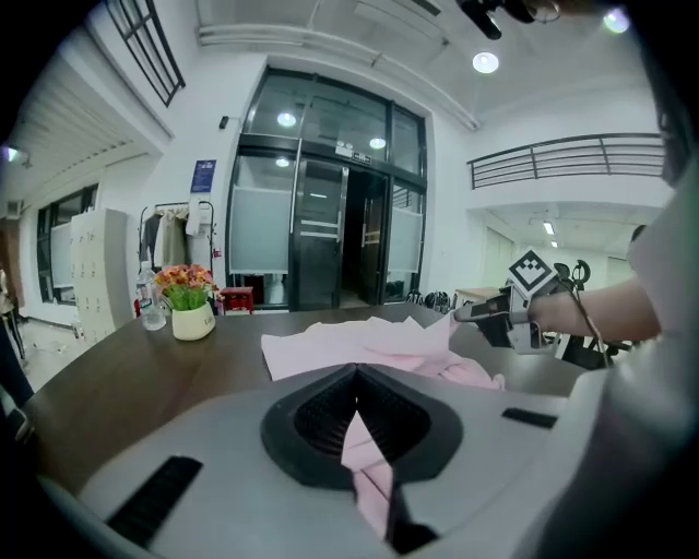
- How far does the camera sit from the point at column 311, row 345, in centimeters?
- 36.4 centimeters.
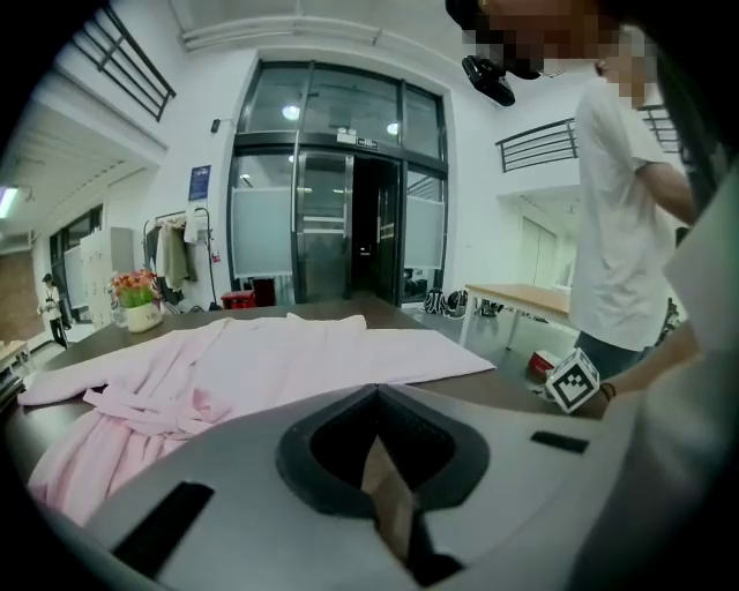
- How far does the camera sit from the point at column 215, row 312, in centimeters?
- 50.6 centimeters.
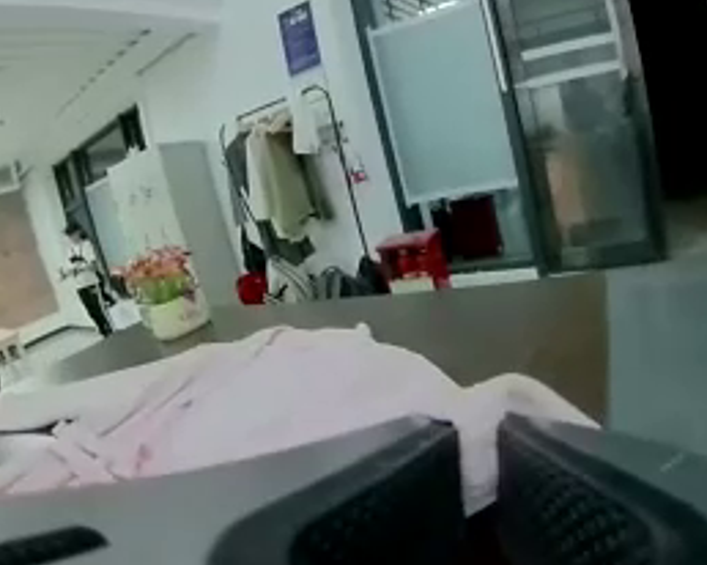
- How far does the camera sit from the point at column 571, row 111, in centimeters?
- 203.8 centimeters.
